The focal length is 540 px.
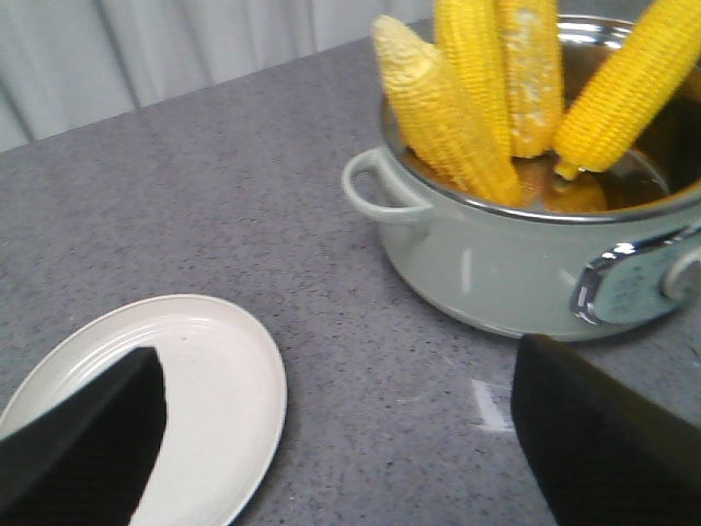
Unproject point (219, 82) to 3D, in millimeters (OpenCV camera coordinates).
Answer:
(-155, -208, 708)

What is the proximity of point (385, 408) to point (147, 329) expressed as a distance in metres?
0.192

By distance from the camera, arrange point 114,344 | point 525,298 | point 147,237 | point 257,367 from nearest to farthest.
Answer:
point 525,298
point 257,367
point 114,344
point 147,237

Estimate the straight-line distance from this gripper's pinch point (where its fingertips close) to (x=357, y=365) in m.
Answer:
0.284

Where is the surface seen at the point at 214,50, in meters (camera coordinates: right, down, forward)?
(-0.157, -0.242, 0.688)

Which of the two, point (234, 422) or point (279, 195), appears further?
point (279, 195)

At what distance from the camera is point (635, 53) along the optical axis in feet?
1.192

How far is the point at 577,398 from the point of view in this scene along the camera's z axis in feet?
0.307

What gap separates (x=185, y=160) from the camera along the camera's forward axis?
0.599 m

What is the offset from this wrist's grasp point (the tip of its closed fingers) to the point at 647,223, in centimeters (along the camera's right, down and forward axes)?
(16.2, -4.0, 16.7)

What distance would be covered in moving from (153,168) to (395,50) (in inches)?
14.88

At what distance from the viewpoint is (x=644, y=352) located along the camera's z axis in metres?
0.376

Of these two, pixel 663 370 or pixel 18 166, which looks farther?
pixel 18 166

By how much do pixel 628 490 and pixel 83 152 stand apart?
0.662 m

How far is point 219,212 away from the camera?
1.747 feet

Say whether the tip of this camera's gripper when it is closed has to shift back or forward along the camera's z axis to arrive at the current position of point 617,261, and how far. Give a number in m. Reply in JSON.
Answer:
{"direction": "forward", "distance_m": 0.177}

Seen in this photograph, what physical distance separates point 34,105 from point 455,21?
1.687 feet

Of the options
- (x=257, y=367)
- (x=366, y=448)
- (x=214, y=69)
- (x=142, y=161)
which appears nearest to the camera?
(x=366, y=448)

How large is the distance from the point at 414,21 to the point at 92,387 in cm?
76.6

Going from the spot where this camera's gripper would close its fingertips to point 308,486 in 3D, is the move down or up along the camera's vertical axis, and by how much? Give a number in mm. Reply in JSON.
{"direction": "down", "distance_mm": 123}

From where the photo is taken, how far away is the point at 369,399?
37.8 cm

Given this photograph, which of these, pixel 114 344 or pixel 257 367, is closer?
pixel 257 367

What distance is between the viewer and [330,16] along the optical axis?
2.324 feet

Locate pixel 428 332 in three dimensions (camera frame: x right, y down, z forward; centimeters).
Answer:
(6.8, 6.8, 40.9)

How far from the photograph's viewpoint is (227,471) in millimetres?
345

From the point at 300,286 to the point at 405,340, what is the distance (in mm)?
102

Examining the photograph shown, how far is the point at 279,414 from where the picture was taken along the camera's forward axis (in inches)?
13.73
